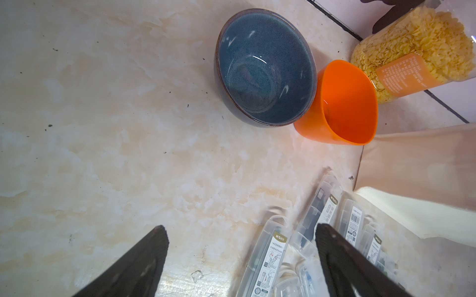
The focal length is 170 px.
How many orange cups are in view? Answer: There is one orange cup.
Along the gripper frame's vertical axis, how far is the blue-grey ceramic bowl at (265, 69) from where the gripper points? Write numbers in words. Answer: seven centimetres up
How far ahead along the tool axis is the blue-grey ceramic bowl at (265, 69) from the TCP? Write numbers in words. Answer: twenty-two centimetres
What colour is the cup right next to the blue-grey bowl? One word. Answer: Orange
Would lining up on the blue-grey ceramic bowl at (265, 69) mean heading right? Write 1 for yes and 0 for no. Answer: 1
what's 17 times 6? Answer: 102
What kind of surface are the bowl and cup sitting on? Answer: They're on a beige, marble-look surface.
